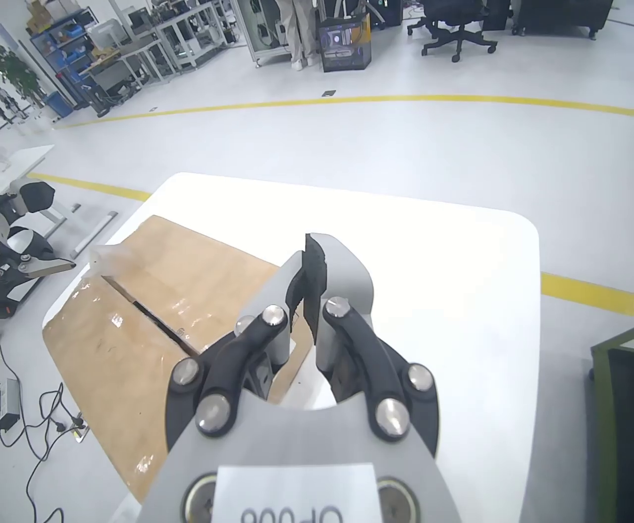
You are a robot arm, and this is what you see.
<question>What is the direct line distance between the box at pixel (148,316) and point (496,200)? (in millimeters) Format: JSON</question>
<answer>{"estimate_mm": 1493}</answer>
<question>In this picture, how far from the camera is point (143,147)? (in millimeters) Format: JSON</question>
<answer>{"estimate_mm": 2569}</answer>
<question>depth of the box at pixel (148,316)
(in millimeters) Format: JSON</question>
<answer>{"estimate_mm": 290}</answer>
<question>What's the camera depth reading for point (94,134)? (in millimeters) Format: JSON</question>
<answer>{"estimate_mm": 3326}</answer>
<question>Depth estimate for point (496,200), please. (in millimeters) Format: JSON</question>
<answer>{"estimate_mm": 1147}</answer>
<question>Next, the distance between point (88,472) and point (143,147). (in millimeters) Format: JSON</question>
<answer>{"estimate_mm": 2836}</answer>
